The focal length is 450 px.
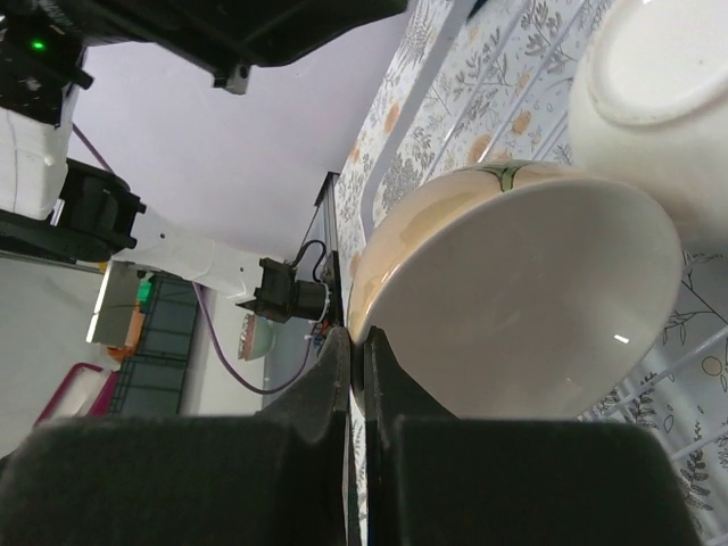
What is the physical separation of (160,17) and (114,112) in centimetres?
71.7

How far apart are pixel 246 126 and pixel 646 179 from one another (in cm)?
78.1

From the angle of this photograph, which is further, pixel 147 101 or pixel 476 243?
pixel 147 101

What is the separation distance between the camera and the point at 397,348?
16.6 centimetres

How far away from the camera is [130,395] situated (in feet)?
7.791

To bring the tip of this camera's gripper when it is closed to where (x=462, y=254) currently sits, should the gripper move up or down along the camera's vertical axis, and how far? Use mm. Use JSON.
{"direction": "up", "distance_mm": 28}

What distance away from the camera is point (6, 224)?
413 millimetres

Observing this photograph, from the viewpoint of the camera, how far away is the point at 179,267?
0.575 metres

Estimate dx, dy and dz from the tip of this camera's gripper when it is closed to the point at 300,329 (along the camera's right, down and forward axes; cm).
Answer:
(-12.8, 8.5, 76.0)

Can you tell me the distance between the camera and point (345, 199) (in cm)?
79.2

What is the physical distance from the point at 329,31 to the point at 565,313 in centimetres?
16.2

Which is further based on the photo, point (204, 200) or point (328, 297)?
point (204, 200)

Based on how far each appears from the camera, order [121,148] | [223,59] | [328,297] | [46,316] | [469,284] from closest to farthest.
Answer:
[469,284] → [223,59] → [328,297] → [121,148] → [46,316]

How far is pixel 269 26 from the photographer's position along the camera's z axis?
0.659ft

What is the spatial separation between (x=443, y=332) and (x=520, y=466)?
14.8 cm

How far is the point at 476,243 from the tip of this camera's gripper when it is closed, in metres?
0.053

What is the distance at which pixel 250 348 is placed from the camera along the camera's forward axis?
107.2 centimetres

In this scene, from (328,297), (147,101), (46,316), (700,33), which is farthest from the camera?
(46,316)

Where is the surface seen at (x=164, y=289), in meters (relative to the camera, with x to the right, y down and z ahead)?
(-1.268, 0.073, 2.821)

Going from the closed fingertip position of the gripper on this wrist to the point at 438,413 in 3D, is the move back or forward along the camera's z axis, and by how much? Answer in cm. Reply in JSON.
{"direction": "back", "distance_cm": 7.1}

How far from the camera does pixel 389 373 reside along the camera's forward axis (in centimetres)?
9.9

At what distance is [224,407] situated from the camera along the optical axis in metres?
2.491

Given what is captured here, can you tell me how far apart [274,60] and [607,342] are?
0.653ft

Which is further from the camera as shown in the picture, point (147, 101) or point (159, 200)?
point (159, 200)

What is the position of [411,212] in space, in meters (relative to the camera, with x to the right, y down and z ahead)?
(0.014, -0.019, 0.133)

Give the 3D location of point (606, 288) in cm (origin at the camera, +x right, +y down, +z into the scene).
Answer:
(8.9, 0.4, 16.4)

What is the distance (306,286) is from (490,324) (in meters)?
0.555
